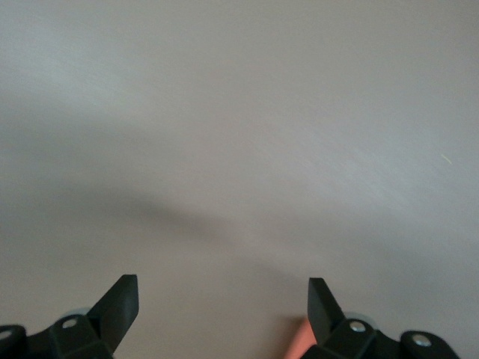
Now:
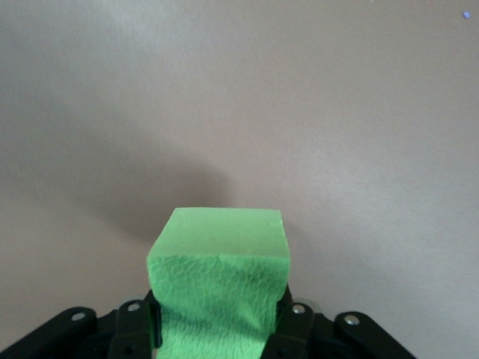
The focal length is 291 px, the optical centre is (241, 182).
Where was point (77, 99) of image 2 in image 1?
out of view
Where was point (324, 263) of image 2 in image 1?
[113, 173]
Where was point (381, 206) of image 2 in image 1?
[140, 106]
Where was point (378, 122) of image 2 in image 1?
[103, 35]
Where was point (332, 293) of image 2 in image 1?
[133, 198]
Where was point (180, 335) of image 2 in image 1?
out of view
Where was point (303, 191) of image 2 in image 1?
[66, 115]
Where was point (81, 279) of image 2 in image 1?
out of view
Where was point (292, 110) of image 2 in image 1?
[25, 49]
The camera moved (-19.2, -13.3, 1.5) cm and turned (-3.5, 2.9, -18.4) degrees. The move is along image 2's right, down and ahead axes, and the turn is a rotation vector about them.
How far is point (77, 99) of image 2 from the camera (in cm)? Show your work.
In image 1: out of view, so can't triangulate
Depth by eye ≈ 21.1 cm
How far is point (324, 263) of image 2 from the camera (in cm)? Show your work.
In image 1: (113, 173)
Lens distortion: small
Corrected for the turn = (113, 173) rotated by (3.5, -2.9, 18.4) degrees = (107, 111)
Disparity in x = 107 - 324 = -217 px
Pixels from centre = 107 - 241 = -134 px
Depth = (focal length * move right - pixels from centre * move ahead) / disparity = (291 * (-19.2) - (-134) * 1.5) / (-217) = (-5587.2 - (-201)) / (-217) = -5386.2 / (-217) = 24.8 cm
